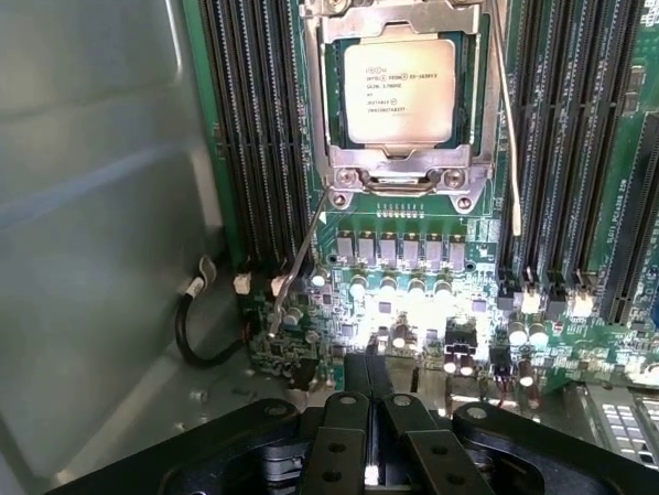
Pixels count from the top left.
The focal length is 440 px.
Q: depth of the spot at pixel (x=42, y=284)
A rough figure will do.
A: Depth: 0.13 m.
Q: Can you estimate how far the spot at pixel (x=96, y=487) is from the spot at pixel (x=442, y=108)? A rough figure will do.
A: My estimate is 0.16 m.
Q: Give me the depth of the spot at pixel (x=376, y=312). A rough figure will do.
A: Around 0.23 m.
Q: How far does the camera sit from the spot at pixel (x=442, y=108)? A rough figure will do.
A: It's 0.17 m away.
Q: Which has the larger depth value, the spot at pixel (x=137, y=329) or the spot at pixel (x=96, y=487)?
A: Probably the spot at pixel (x=137, y=329).
